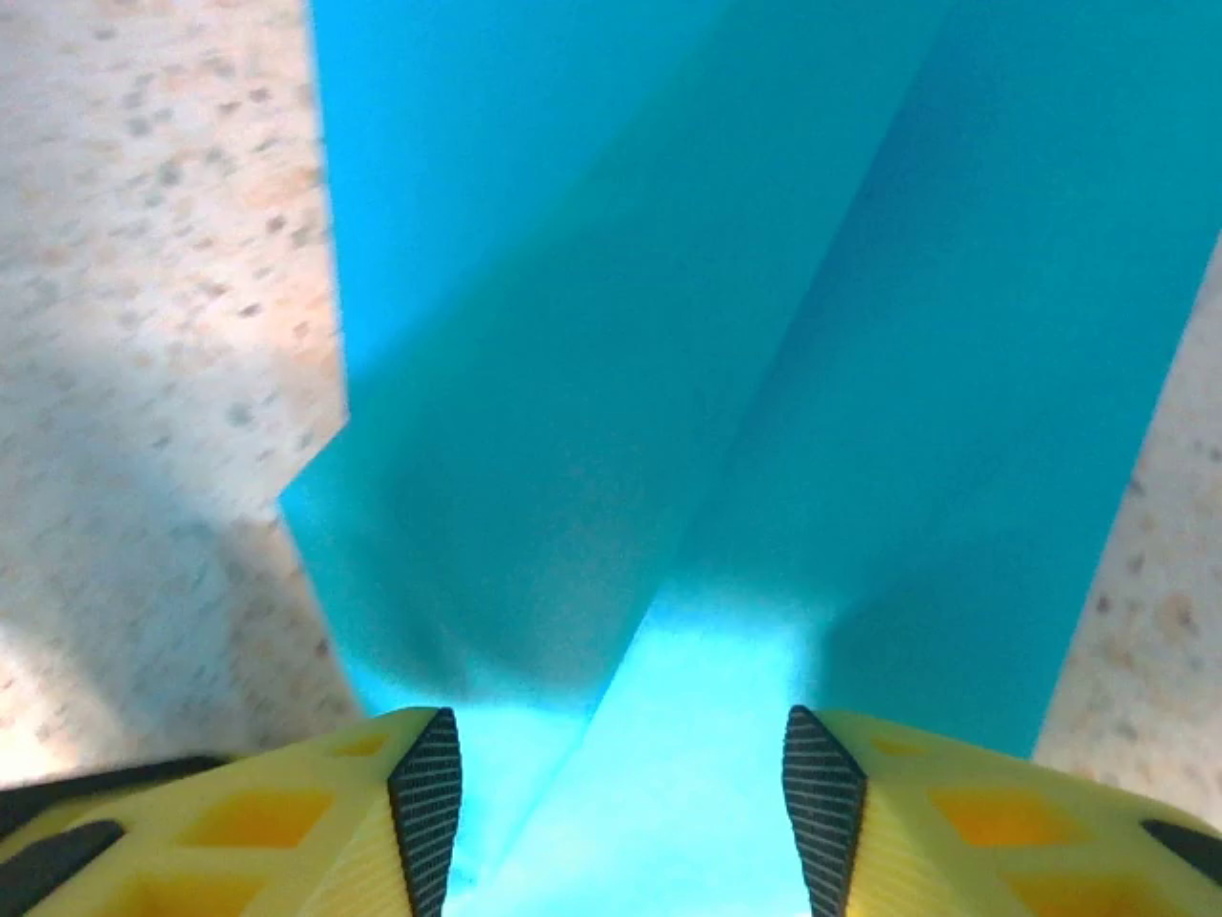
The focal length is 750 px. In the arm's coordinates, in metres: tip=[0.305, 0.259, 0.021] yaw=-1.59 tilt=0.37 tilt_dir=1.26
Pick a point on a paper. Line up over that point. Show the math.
Paper: pixel (669, 383)
Where the gripper would land: (657, 680)
Error right in the image ~ 0.002 m
Error up in the image ~ 0.043 m
Image right, in the arm's axes = (cos(yaw), sin(yaw)) = (cos(-1.59), sin(-1.59)) = (-0.019, -1.000)
Image up, in the arm's axes = (-sin(yaw), cos(yaw)) = (1.000, -0.019)
Move = error right * image right + error up * image up = 0.002 * (-0.019, -1.000) + 0.043 * (1.000, -0.019) = (0.043, -0.003) m
Target = tip + move = (0.305, 0.259) + (0.043, -0.003) = (0.348, 0.256) m
Distance to move = sqrt(0.043**2 + (-0.003)**2) = 0.043 m
Lined up to begin with (within 0.02 m)? 0.043 >= 0.02, so no
